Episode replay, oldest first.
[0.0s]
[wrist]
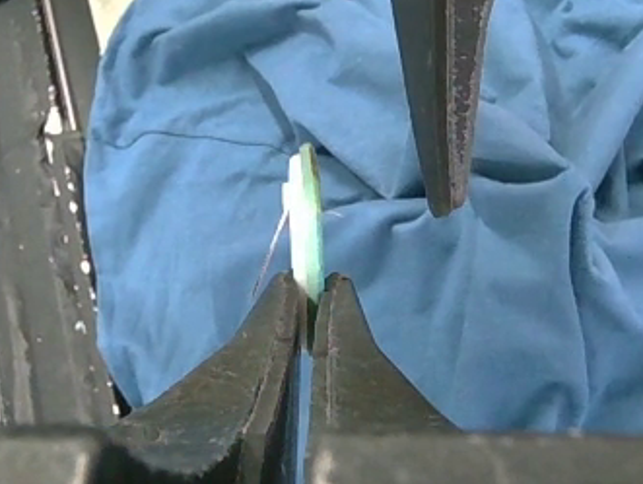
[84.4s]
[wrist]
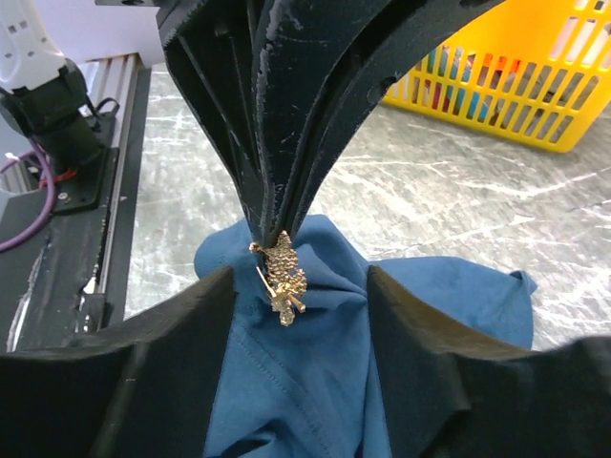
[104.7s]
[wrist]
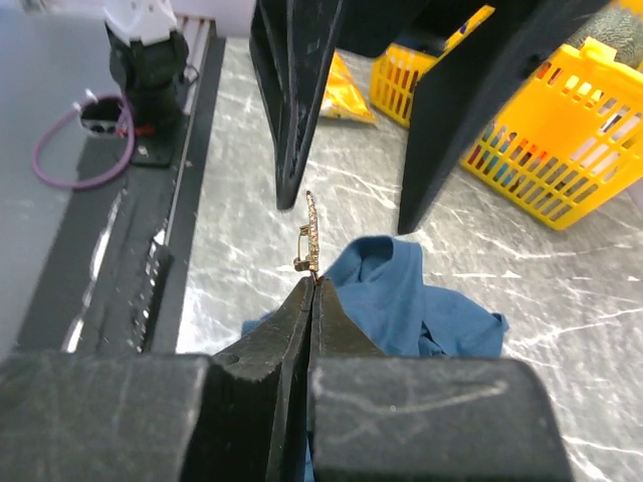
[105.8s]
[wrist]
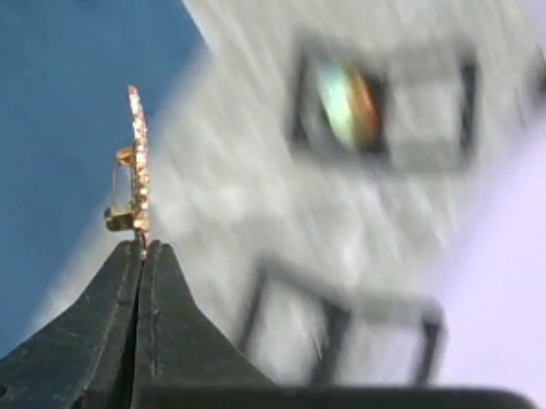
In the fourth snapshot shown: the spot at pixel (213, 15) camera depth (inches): 16.2
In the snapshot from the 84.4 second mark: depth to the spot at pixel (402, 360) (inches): 3.4
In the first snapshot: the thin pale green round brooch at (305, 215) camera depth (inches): 5.5
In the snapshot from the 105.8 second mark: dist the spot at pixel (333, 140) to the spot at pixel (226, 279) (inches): 4.7
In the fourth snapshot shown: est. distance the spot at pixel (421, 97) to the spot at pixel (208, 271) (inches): 8.9
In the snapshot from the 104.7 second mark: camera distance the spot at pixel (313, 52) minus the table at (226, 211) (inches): -15.3
